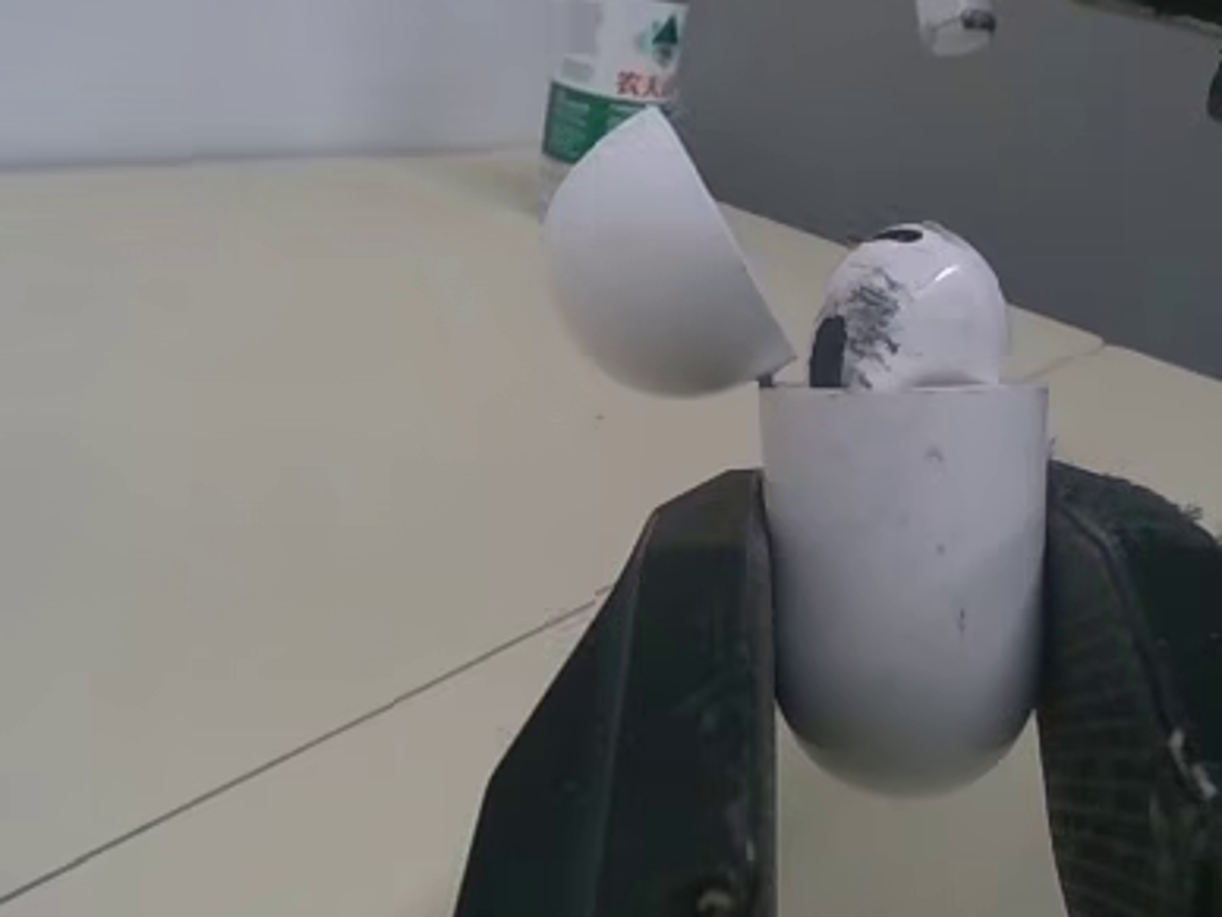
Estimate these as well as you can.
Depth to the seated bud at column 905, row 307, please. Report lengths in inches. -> 3.2
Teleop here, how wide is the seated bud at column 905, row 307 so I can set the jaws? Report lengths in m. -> 0.012
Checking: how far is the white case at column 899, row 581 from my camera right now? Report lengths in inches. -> 3.1
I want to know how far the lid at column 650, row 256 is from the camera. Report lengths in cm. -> 9.0
